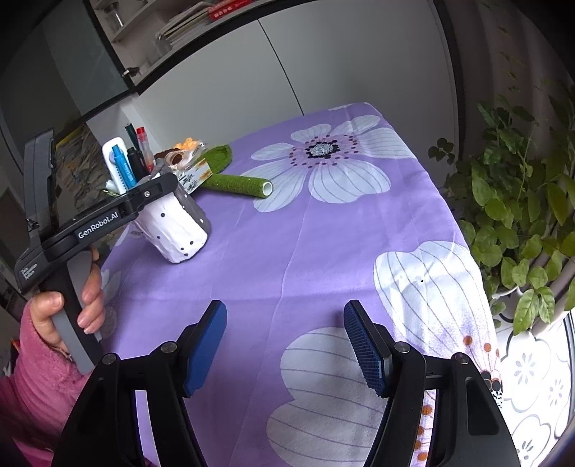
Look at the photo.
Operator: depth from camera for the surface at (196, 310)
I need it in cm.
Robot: 17.7
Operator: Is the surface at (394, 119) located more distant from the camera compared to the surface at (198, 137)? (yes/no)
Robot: No
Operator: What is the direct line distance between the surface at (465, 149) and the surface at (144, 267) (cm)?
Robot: 100.0
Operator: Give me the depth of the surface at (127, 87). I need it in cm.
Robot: 48.4
